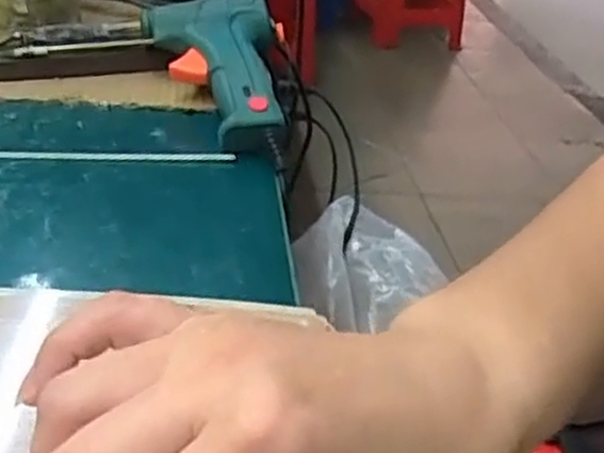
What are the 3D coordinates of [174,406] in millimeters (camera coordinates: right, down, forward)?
(-32, 44, 201)

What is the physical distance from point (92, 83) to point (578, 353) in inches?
15.57

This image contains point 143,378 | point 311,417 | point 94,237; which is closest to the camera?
point 311,417

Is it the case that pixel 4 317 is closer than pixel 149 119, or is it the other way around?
pixel 4 317

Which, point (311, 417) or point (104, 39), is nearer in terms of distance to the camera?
point (311, 417)

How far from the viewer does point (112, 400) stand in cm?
21.5

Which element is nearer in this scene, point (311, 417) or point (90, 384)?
point (311, 417)

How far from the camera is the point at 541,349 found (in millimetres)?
258

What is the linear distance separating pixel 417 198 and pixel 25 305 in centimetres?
190.6

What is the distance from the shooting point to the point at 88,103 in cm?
52.7

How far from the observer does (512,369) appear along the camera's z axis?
24.5cm

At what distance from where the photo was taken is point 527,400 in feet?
0.796

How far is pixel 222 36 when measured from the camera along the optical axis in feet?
1.788

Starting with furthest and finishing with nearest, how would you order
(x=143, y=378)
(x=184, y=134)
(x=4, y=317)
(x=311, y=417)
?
(x=184, y=134)
(x=4, y=317)
(x=143, y=378)
(x=311, y=417)

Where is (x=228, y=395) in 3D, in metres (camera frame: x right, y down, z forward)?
(-0.018, 0.040, 0.197)

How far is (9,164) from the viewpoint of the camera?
45.3 cm

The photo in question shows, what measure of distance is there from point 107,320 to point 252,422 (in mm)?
69

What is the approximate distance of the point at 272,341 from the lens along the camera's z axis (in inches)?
8.56

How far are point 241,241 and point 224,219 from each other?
0.023 m

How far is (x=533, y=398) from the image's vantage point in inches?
9.65

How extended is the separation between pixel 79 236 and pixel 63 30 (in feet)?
0.687

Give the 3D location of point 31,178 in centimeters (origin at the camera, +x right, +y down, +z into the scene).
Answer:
(-15.4, -2.7, 44.7)
